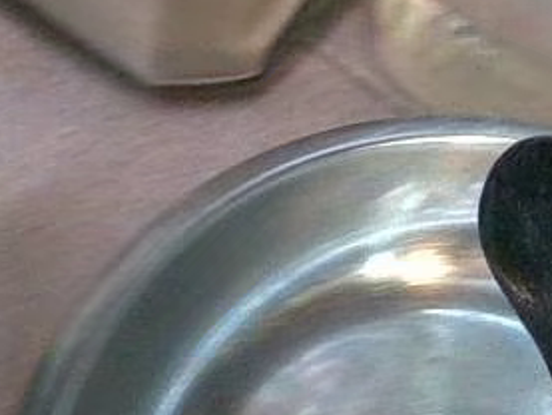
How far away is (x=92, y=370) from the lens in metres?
0.120

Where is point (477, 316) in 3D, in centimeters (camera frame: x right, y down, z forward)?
(3.7, 2.0, 15.3)

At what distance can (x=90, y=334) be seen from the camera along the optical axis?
0.121 meters

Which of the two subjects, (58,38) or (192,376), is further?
(58,38)

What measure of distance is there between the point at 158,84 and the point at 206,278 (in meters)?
0.063

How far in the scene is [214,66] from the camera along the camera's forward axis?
163 mm

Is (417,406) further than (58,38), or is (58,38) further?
(58,38)

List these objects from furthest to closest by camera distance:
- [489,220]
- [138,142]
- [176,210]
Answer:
[138,142] > [176,210] > [489,220]

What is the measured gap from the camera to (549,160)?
0.097 meters

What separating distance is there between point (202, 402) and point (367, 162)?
50 millimetres

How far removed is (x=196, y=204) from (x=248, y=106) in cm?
5.5

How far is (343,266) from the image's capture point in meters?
0.150

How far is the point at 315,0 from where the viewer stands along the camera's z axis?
17.5cm

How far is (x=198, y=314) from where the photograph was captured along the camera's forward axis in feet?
0.446

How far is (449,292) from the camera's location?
0.153m

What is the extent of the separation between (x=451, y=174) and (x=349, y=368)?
3.9 cm

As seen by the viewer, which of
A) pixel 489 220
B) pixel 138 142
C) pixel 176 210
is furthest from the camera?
pixel 138 142

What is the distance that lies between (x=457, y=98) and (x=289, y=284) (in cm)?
6.9

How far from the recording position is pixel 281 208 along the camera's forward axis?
140mm

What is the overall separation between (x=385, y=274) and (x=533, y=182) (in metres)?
0.058

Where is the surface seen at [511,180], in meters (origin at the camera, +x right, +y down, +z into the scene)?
(0.028, -0.003, 0.101)

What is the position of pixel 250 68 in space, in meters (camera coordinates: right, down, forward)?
(-0.006, -0.029, 0.165)

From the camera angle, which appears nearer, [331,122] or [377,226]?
[377,226]
